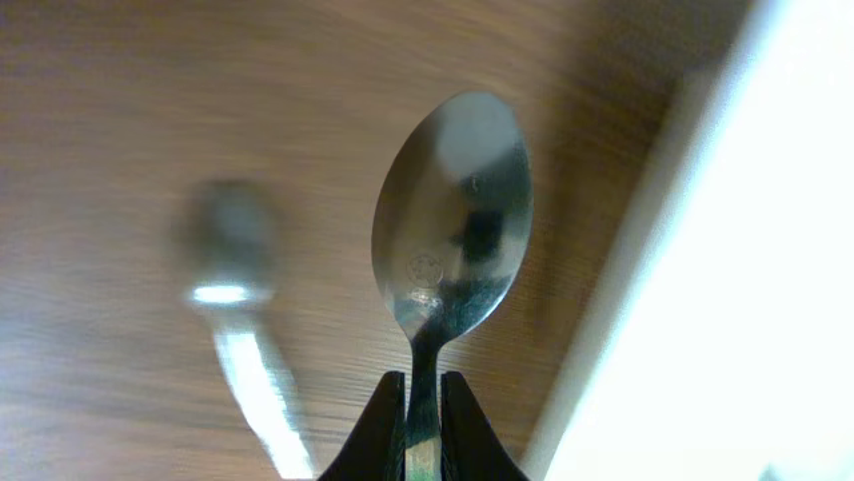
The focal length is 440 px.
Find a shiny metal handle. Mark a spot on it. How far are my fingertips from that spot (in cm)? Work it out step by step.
Where the fingertips would meet: pixel (423, 395), depth ≈ 9.5 cm
Shiny metal handle: pixel (259, 378), depth ≈ 17.5 cm
Ahead = object depth − fingertip depth = 17.5 − 9.5 = 8.0 cm
Right of the fingertips ≈ -6.8 cm
Down from the fingertips ≈ 2.2 cm
Distance = √(ahead² + right² + down²) = √(8.0² + (-6.8)² + 2.2²) = 10.7 cm
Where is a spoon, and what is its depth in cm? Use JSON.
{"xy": [230, 234], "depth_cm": 15.8}
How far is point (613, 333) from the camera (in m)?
0.21
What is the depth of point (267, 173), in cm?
15.6
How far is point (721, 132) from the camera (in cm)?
19.6
